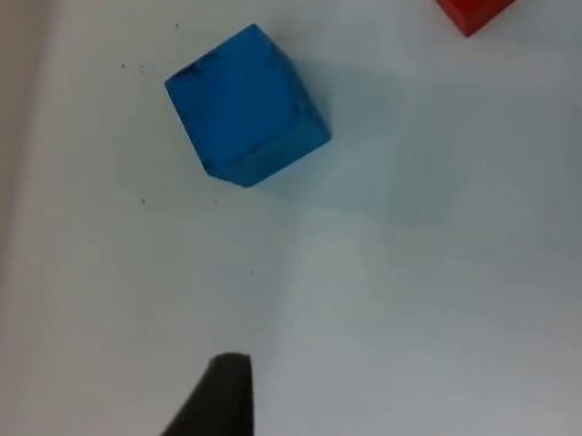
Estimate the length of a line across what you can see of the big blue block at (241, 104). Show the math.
True span ≈ 6.3 cm
Edges: (211, 51), (278, 169)
Apparent span = sqrt((278 - 211)^2 + (169 - 51)^2) = 136 px
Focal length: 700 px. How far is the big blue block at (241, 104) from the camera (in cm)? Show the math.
Distance = focal length * true span / apparent span = 700 * 6.3 / 136 = 32.4 cm
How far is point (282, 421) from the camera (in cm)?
33.2
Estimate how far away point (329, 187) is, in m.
0.336
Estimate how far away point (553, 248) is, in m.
0.301
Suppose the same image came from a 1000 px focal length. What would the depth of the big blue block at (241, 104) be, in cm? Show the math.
Distance = focal length * true span / apparent span = 1000 * 6.3 / 136 = 46.3 cm
